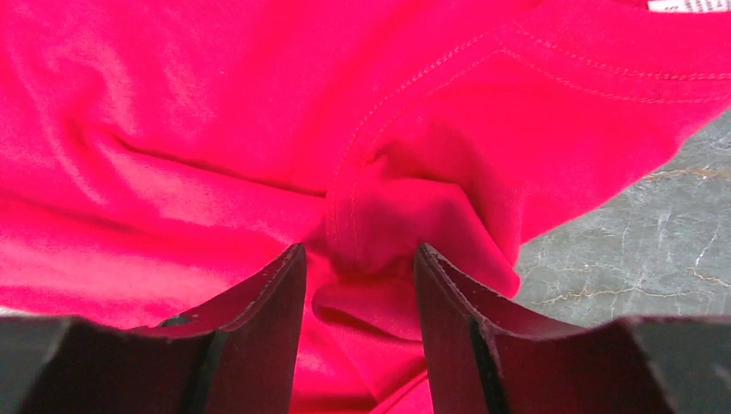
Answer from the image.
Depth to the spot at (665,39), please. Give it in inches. 5.0 inches
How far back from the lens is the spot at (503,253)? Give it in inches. 5.6 inches
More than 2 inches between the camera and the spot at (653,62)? yep
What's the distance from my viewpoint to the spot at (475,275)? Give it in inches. 5.5 inches
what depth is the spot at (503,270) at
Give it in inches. 5.5 inches
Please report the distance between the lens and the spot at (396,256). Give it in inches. 5.8 inches
